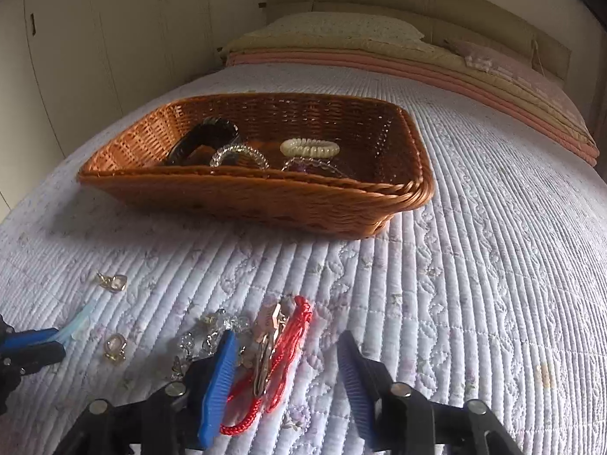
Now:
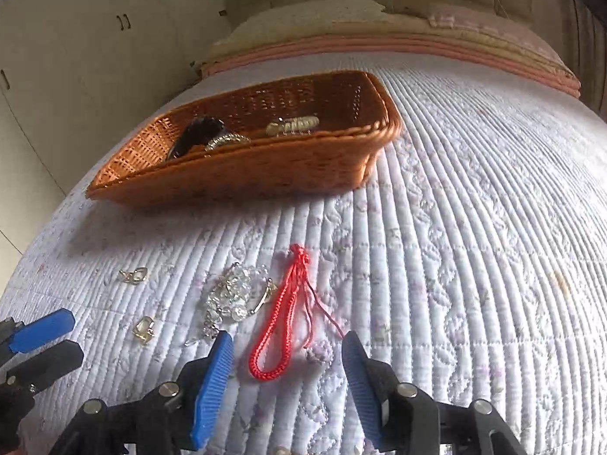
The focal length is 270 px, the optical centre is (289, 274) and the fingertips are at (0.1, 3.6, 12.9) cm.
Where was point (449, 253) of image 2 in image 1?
[446, 332]
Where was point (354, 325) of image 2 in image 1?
[336, 394]
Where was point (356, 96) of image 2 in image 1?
[384, 131]
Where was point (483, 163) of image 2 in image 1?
[496, 231]
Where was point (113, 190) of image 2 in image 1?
[106, 182]
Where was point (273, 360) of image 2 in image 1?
[248, 416]
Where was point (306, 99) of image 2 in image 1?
[331, 120]
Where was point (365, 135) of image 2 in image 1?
[395, 196]
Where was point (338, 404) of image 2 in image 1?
out of view
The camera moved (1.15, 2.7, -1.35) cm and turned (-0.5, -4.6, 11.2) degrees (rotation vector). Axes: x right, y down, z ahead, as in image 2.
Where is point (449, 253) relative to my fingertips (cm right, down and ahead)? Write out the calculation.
Same point in image 1: (446, 332)
Lens distortion: too large to triangulate
Depth ≈ 14.8 cm
Right of the camera ≈ 10.1 cm
Down from the camera ≈ -1.3 cm
From the fingertips = (right, down, depth) − fingertips = (10.1, -1.3, 14.8) − (0.1, 3.6, 12.9) = (10.0, -4.9, 1.9) cm
Between the fingers? no
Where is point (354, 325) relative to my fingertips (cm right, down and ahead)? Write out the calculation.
Same point in image 1: (336, 394)
Lens distortion: too large to triangulate
Depth ≈ 13.9 cm
Right of the camera ≈ 3.5 cm
Down from the camera ≈ 2.7 cm
From the fingertips = (right, down, depth) − fingertips = (3.5, 2.7, 13.9) − (0.1, 3.6, 12.9) = (3.4, -0.9, 1.0) cm
Between the fingers? maybe
